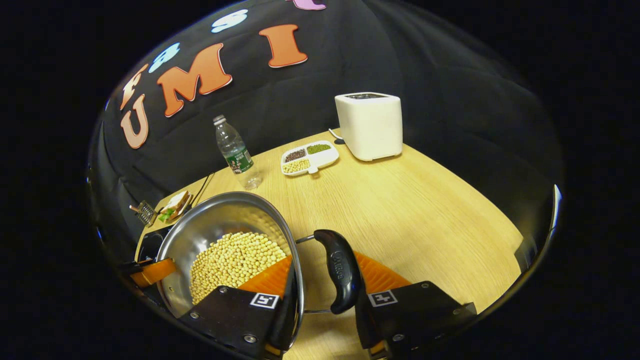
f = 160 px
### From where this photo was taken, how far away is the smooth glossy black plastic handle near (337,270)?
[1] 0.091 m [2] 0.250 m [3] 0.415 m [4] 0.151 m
1

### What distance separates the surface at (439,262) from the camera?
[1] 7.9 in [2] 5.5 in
2

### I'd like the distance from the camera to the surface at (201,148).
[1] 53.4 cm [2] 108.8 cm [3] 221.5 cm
1

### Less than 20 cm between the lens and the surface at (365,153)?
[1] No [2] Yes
1

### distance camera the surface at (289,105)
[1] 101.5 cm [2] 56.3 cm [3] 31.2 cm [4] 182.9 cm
2

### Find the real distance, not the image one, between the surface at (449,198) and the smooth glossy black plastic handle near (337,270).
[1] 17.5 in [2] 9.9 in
2

